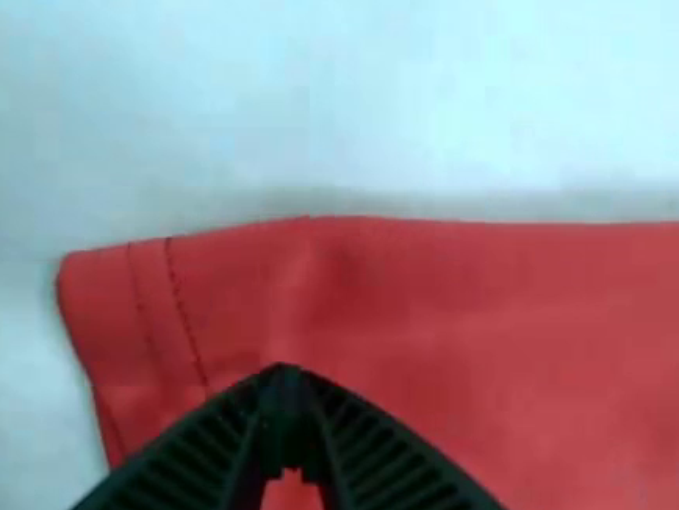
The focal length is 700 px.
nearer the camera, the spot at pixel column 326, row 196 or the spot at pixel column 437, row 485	spot at pixel column 437, row 485
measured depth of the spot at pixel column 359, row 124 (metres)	0.121
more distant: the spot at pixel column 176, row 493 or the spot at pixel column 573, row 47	spot at pixel column 573, row 47
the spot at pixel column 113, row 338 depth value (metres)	0.132
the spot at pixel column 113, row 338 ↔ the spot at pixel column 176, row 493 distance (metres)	0.046
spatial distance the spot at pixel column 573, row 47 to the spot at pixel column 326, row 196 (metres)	0.047
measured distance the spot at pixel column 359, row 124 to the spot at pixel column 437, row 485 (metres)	0.060
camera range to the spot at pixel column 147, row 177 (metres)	0.122
